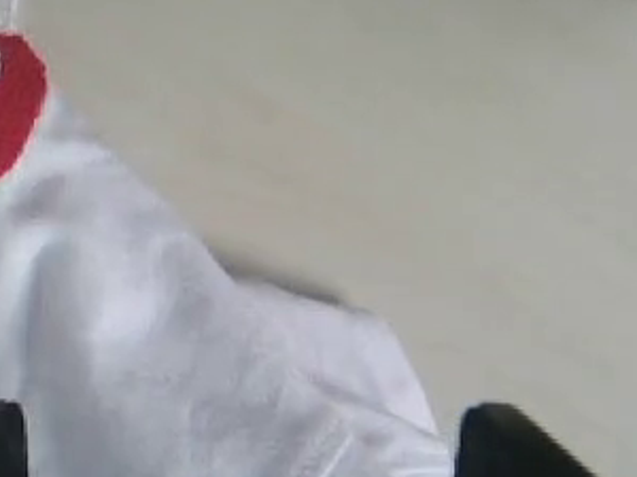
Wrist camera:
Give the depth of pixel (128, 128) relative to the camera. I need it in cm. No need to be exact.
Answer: It's roughly 24cm from the lens.
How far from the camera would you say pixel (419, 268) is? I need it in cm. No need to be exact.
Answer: Somewhere near 25cm.
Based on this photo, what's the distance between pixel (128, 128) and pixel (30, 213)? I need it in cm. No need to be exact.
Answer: Just about 3cm.
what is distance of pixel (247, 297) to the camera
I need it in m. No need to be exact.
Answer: 0.24m from the camera.
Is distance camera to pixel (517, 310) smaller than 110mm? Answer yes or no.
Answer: no
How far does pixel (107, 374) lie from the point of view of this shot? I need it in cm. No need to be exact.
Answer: Pixel (107, 374) sits about 24cm away.
